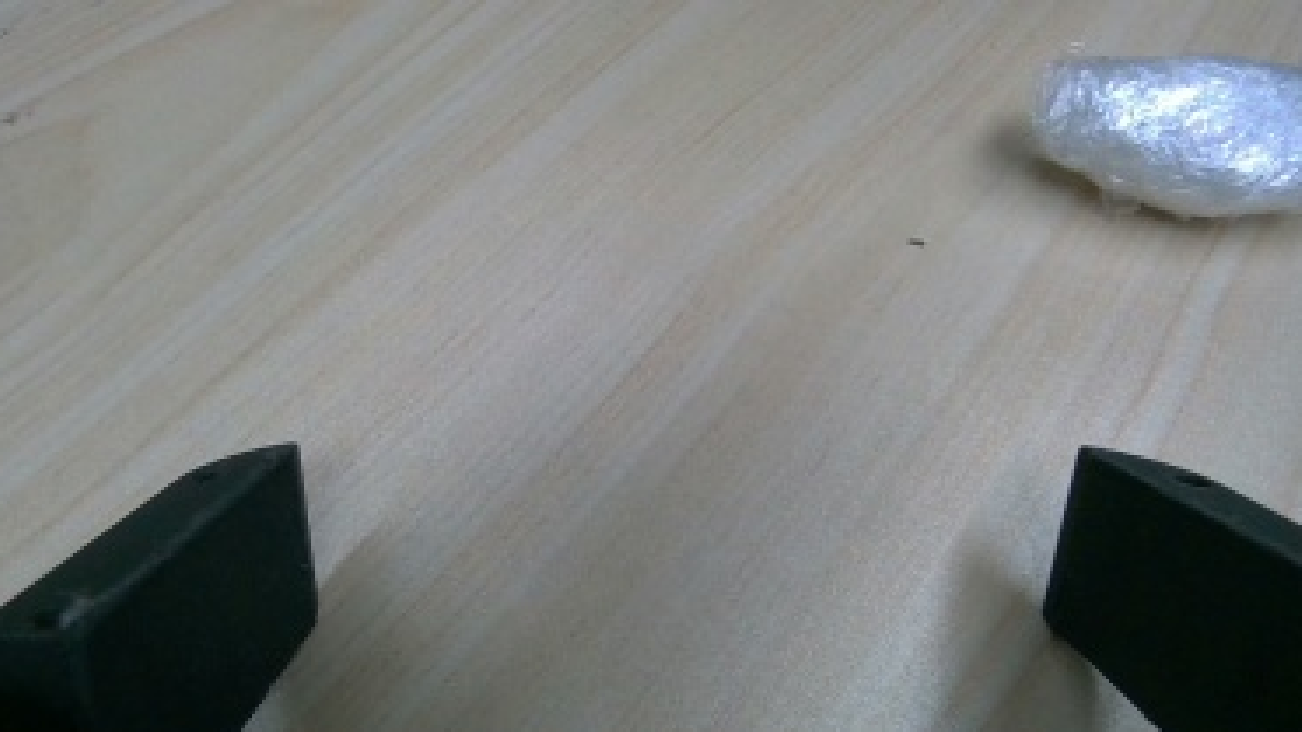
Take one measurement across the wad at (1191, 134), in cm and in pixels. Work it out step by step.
Real span ≈ 2.4 cm
Endpoints: (1191, 57), (1191, 215)
Apparent span = 215 − 57 = 158 px
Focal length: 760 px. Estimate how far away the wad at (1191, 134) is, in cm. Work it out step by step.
Distance from the camera = focal length × real span / apparent span = 760 × 2.4 / 158 = 11.5 cm
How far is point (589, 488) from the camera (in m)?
0.105
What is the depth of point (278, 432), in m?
0.109
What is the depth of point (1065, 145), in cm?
12.0
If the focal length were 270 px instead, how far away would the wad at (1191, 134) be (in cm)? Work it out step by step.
Distance from the camera = focal length × real span / apparent span = 270 × 2.4 / 158 = 4.1 cm
